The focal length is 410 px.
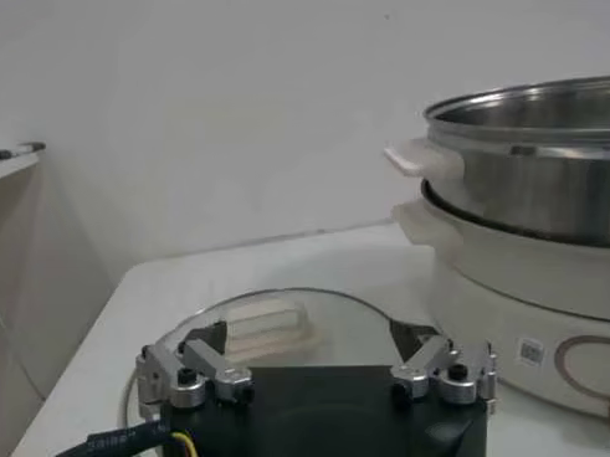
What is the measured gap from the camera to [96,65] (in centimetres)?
59.5

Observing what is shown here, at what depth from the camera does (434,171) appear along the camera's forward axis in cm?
32.1

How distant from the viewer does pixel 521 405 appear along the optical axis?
0.33 meters

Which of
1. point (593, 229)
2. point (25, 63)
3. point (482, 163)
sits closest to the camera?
point (593, 229)

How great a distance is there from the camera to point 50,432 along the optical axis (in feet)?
1.18

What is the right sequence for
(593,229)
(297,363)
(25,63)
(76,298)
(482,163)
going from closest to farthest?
(593,229)
(482,163)
(297,363)
(25,63)
(76,298)

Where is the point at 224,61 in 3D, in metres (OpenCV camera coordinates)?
(-0.122, -0.251, 0.613)

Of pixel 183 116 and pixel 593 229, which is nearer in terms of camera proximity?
pixel 593 229

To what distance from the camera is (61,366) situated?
0.77 meters

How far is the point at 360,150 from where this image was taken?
0.68 meters

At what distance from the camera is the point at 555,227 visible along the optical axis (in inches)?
10.74

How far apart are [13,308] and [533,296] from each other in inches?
32.42

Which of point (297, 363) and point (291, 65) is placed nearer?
point (297, 363)

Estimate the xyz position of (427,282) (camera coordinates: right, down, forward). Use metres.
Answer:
(0.155, 0.069, 0.528)

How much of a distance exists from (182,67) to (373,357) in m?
0.49

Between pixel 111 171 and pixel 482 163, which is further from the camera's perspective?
pixel 111 171

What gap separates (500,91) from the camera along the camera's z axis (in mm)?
472

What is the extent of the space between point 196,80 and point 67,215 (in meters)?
0.32

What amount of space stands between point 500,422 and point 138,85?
2.031 ft

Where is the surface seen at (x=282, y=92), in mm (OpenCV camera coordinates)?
(-36, -211, 638)

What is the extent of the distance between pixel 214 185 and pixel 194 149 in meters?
0.07

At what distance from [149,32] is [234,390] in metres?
0.59

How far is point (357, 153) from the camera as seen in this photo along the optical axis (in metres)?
0.68
